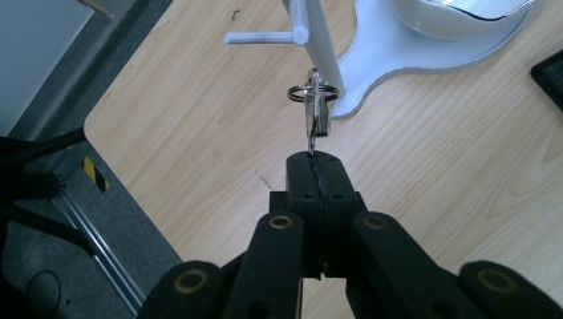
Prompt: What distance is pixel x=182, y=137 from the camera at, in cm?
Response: 37.8

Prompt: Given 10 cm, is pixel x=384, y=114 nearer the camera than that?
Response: No

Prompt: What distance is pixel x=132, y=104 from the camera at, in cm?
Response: 40.7

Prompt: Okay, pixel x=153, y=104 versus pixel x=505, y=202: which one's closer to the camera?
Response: pixel x=505, y=202

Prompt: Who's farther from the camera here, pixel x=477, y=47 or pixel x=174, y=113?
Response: pixel x=174, y=113

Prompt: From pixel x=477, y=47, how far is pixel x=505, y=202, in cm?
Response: 15.1

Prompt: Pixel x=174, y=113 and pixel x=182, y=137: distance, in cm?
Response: 3.6

